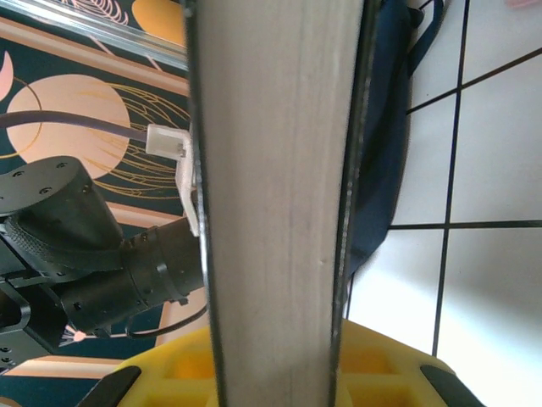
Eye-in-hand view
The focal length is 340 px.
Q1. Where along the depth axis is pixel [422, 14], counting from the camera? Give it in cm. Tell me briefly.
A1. Estimated at 29.0 centimeters.

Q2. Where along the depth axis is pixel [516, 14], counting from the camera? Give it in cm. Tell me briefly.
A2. Estimated at 20.8 centimeters.

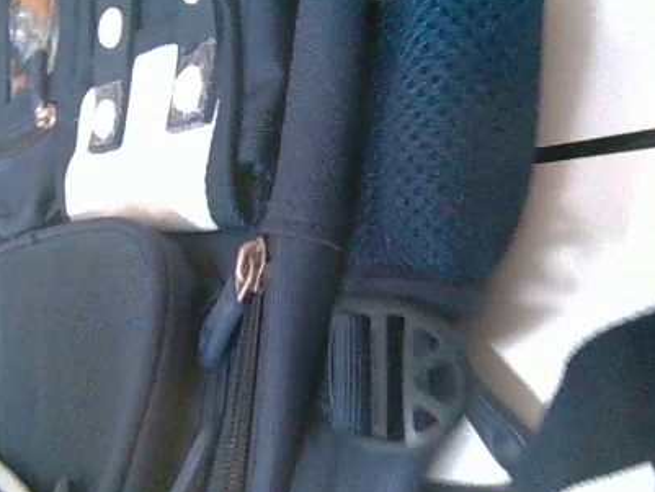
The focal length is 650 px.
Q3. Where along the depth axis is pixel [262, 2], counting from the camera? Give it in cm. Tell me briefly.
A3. Estimated at 17.7 centimeters.

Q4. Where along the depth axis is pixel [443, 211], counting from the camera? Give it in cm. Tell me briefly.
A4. Estimated at 12.8 centimeters.

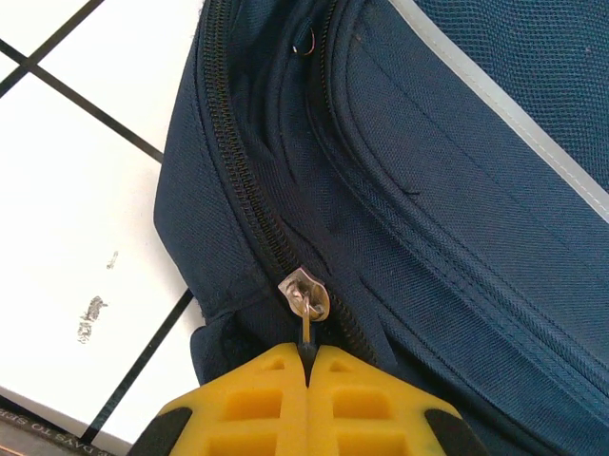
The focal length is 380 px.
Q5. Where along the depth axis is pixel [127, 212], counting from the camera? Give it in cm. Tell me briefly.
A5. Estimated at 14.4 centimeters.

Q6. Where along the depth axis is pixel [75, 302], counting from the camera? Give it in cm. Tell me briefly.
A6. Estimated at 13.4 centimeters.

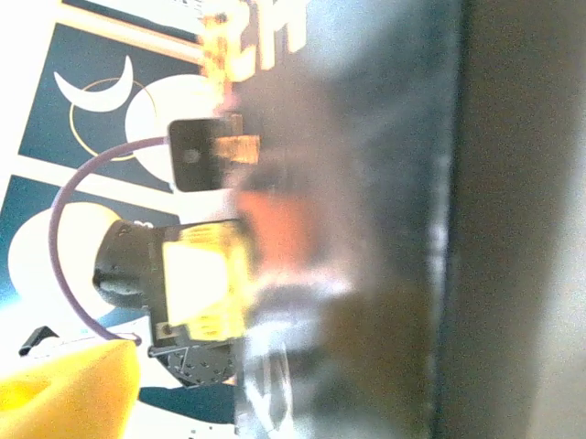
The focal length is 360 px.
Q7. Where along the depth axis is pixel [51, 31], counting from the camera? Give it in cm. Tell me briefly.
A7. Estimated at 77.6 centimeters.

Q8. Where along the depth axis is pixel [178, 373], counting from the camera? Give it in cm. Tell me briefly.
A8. Estimated at 32.7 centimeters.

